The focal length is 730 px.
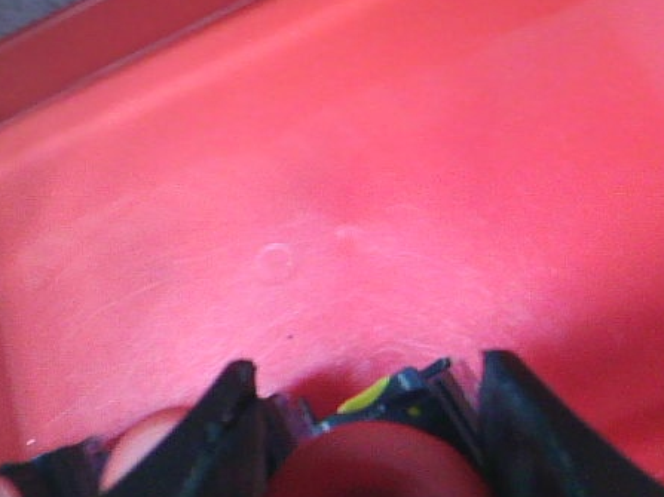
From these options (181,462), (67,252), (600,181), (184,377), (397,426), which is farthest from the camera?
(67,252)

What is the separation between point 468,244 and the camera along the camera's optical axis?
251 mm

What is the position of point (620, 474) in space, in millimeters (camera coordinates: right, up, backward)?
(31, -24, -78)

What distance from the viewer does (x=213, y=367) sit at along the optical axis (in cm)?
27.0

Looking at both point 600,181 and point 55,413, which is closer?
point 600,181

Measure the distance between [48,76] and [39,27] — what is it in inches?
1.15

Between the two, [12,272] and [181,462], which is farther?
[12,272]

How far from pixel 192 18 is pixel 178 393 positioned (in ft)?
0.474

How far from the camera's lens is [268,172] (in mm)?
280

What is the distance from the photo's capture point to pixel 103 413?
279 millimetres

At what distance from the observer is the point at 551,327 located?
0.237m

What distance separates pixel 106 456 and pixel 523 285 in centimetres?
15.2

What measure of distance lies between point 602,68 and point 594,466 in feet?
0.659

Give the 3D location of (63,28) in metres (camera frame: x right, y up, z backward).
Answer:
(-0.100, 0.082, -0.276)

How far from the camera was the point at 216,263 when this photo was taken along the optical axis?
27.9 cm

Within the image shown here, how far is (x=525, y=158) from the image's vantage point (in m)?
0.251

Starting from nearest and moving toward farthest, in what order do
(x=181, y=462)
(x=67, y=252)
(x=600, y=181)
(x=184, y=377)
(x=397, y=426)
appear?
(x=181, y=462), (x=397, y=426), (x=600, y=181), (x=184, y=377), (x=67, y=252)

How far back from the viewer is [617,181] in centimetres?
24.0

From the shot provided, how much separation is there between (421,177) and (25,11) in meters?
0.146

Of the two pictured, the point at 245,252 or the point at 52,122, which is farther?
the point at 52,122

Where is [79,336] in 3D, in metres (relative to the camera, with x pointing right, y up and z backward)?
(-0.097, -0.033, -0.290)

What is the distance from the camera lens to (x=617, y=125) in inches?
9.61

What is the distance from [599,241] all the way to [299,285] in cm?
10.5
